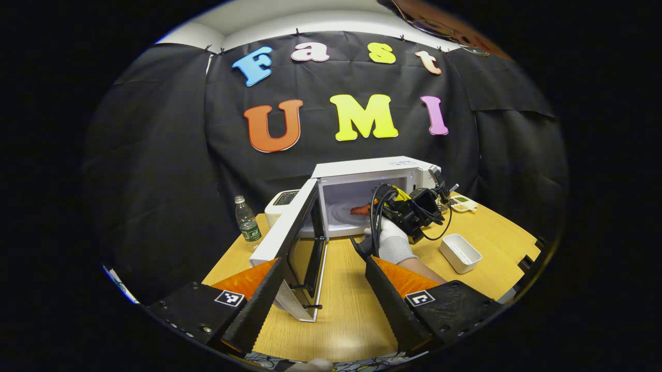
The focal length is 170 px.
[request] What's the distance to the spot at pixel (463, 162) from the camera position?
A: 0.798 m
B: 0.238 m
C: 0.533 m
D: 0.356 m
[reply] A
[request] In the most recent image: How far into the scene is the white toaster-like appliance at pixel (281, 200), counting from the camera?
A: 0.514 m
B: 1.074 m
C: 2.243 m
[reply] A
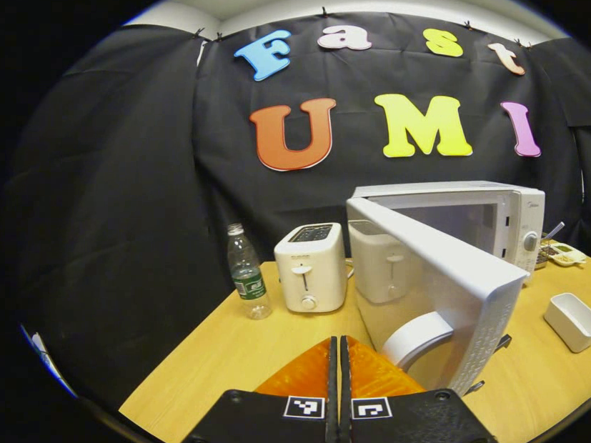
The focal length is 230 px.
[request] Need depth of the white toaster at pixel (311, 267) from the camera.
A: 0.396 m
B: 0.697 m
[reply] A
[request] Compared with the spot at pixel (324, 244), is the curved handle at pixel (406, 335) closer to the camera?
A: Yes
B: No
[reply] A
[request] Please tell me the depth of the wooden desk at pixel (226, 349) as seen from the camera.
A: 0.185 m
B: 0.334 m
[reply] B
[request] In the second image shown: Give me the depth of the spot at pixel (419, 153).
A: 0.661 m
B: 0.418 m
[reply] A
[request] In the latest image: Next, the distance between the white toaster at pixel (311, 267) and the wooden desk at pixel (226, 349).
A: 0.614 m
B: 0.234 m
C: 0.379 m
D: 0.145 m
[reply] B
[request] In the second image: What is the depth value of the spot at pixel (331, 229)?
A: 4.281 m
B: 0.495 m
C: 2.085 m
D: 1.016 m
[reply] B
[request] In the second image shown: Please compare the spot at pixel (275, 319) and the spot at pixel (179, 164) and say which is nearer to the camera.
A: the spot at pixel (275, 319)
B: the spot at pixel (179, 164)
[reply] A
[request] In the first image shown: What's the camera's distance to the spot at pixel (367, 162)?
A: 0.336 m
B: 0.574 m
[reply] B
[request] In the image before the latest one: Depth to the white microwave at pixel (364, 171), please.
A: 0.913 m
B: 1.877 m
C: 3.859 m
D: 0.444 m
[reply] D
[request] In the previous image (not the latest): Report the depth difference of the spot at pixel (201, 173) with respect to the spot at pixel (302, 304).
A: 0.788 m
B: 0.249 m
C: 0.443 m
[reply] C
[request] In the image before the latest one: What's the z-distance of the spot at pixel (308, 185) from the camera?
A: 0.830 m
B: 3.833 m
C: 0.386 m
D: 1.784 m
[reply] C
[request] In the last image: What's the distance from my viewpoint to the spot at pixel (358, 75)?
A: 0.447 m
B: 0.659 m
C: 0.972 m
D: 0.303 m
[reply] B
